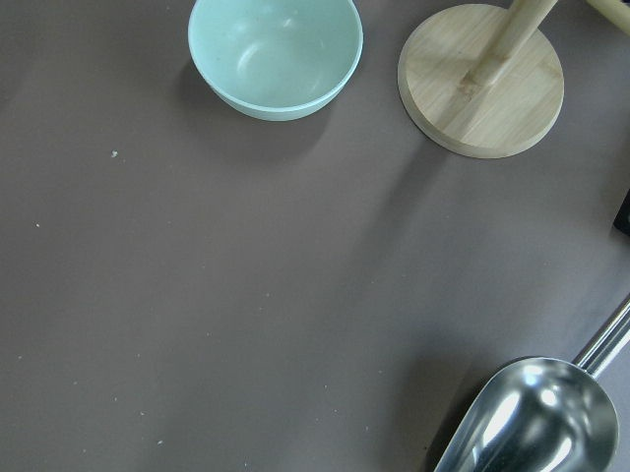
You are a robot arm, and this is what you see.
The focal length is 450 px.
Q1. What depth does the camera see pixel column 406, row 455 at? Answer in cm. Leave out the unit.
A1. 33.7

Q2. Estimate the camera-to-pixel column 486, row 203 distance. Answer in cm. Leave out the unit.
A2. 38.7

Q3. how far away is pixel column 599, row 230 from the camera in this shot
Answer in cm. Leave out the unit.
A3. 38.7

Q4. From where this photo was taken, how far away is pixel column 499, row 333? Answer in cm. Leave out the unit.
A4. 36.2

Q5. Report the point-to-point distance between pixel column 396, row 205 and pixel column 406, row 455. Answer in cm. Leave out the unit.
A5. 19.4

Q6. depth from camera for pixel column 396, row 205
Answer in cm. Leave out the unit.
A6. 38.2

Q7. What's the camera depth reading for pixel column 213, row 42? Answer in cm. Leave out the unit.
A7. 37.1

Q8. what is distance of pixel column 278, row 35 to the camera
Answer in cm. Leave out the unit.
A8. 39.9

